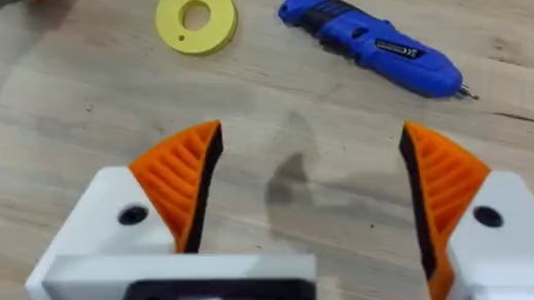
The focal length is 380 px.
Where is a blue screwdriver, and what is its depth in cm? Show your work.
Location: (352, 33)
Edges: (285, 1), (468, 89)
Span in pixels = √((468 - 285)² + (89 - 1)²) = 203 px
True span ≈ 22.2 cm
Depth = focal length × true span / span in pixels = 380 × 22.2 / 203 = 41.6 cm
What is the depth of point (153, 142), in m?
0.419
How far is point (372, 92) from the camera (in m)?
0.420
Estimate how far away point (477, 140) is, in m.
0.407
